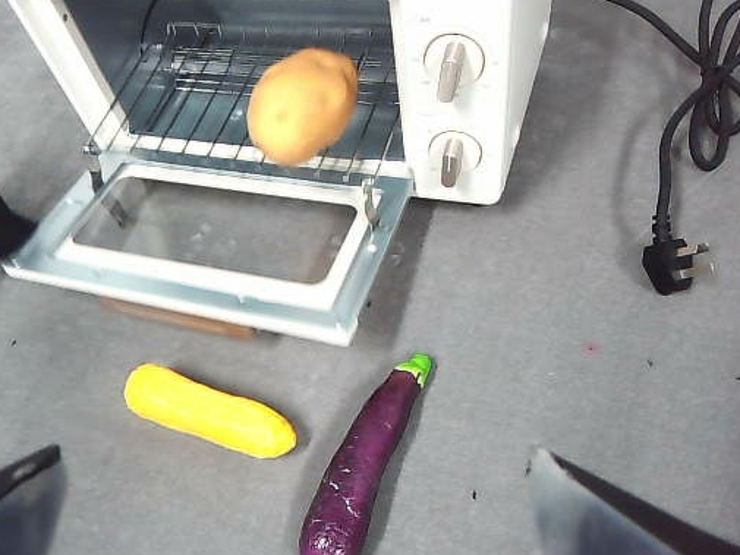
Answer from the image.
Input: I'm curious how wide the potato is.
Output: about 9.1 cm
